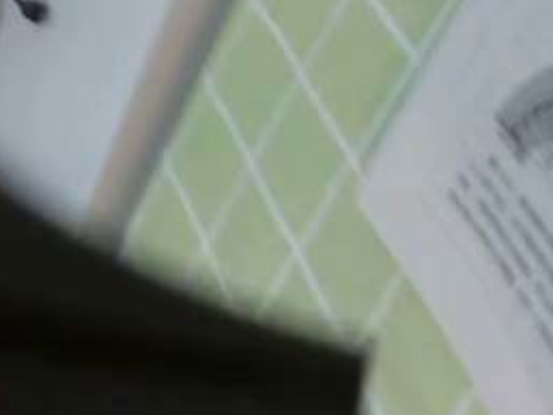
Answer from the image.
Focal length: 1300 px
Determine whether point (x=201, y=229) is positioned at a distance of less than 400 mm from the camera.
No.

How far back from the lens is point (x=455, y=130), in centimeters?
~35.9 cm.

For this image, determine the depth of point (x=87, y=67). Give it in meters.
~0.643 m.

